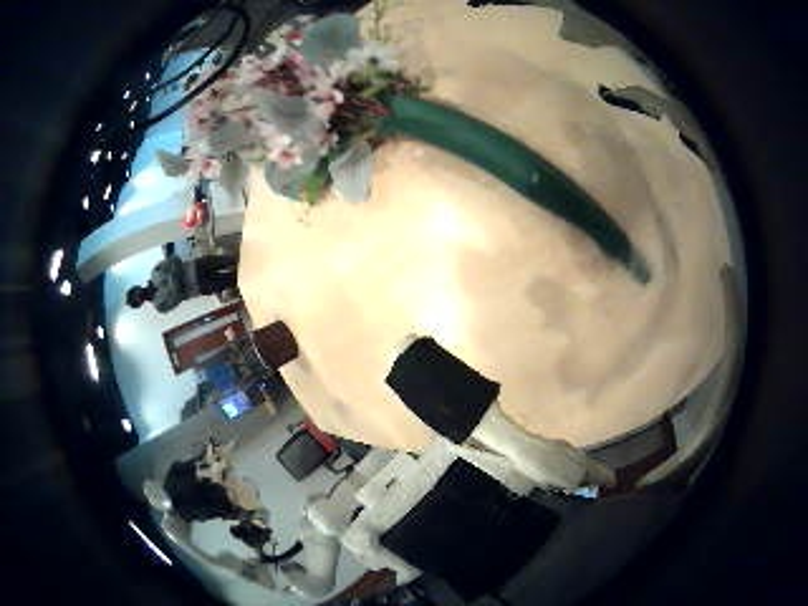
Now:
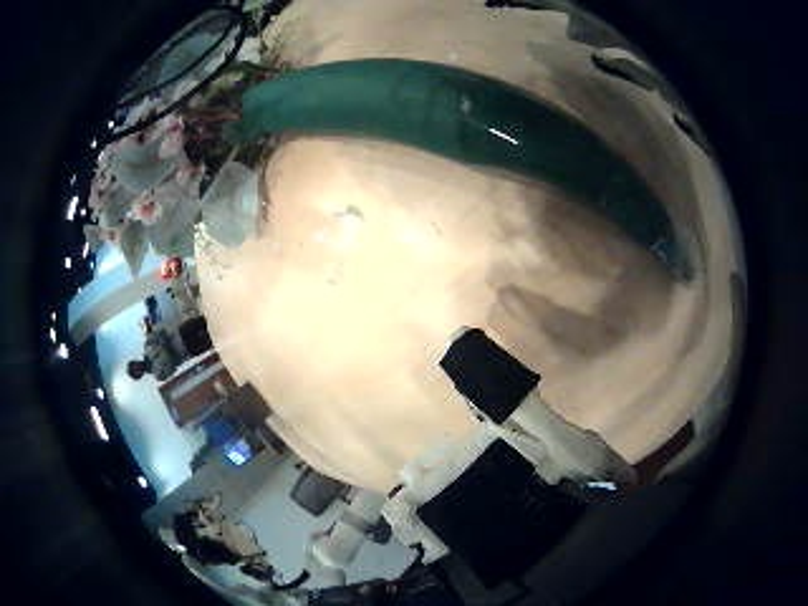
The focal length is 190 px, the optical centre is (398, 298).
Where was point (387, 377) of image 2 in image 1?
[509, 275]
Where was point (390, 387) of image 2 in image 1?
[507, 287]
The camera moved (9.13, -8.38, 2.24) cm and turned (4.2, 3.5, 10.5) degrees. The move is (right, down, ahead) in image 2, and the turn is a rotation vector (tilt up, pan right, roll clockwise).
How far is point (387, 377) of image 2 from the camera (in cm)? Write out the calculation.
In image 1: (509, 275)
Lens distortion: too large to triangulate
Estimated depth: about 13.5 cm
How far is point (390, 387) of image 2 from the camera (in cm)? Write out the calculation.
In image 1: (507, 287)
Lens distortion: too large to triangulate
Estimated depth: about 13.8 cm
